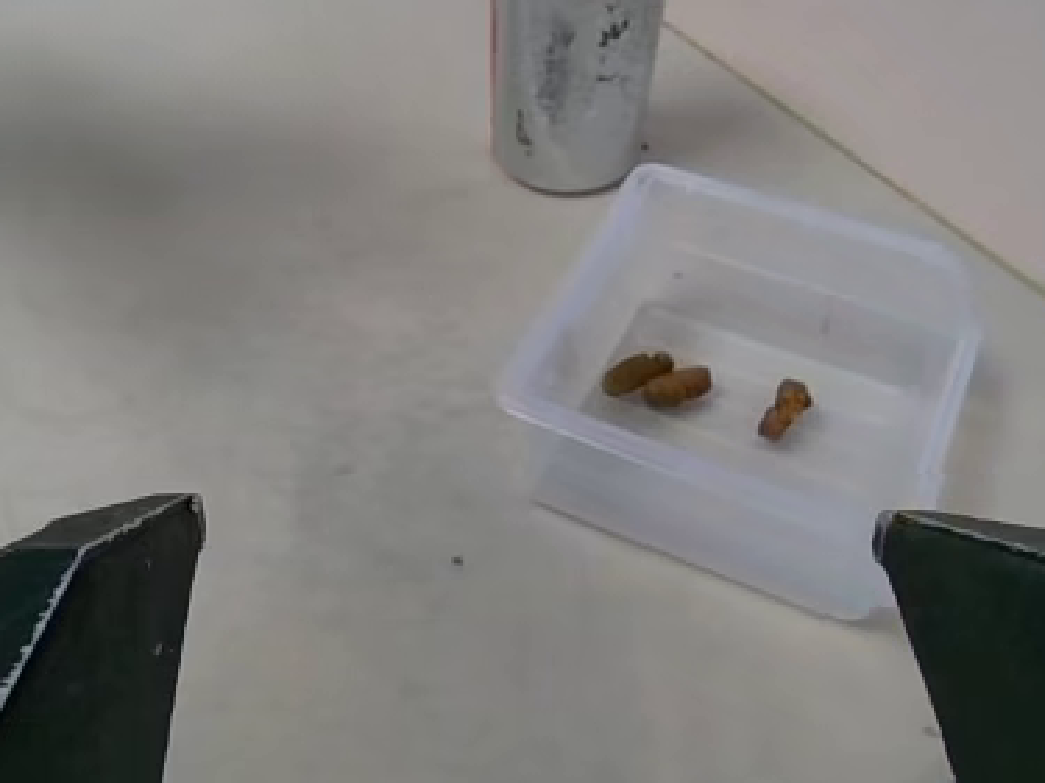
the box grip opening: 114 mm
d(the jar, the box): 124 mm
